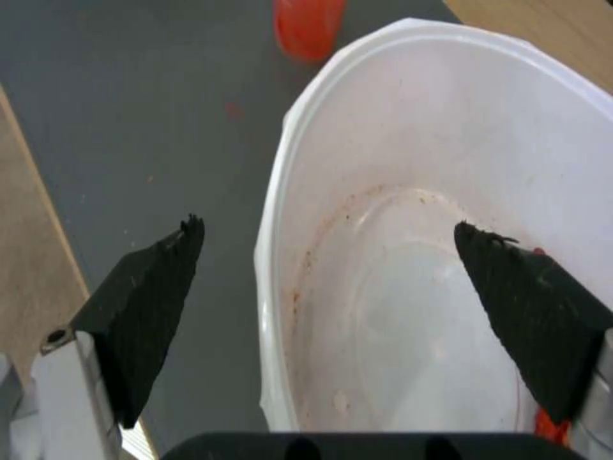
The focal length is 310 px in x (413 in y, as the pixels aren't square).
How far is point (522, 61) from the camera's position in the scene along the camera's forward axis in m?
0.171

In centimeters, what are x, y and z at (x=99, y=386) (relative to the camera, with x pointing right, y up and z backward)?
(-4.6, -2.6, -6.8)

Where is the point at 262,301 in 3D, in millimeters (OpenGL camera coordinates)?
(-14, -18, -101)

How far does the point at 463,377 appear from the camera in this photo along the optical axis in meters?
0.198

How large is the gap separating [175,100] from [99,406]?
0.677 ft

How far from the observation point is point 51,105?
21.4 cm

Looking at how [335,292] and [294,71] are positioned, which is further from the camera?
[294,71]

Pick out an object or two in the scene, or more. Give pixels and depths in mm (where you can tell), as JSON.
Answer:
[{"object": "red scrap", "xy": [549, 423]}, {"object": "bowl", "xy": [409, 269], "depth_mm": 218}]

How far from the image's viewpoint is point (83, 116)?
0.705ft

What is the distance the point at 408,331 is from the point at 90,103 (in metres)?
0.250

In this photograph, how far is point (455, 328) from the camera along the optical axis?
20.9cm

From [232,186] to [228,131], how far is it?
1.44 inches

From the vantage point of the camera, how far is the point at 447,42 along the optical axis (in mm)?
171

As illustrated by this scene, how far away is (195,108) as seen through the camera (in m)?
0.234

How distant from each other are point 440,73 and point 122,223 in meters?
0.205

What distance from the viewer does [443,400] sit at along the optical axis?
0.191 meters

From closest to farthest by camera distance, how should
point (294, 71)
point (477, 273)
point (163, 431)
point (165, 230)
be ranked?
point (477, 273)
point (163, 431)
point (165, 230)
point (294, 71)
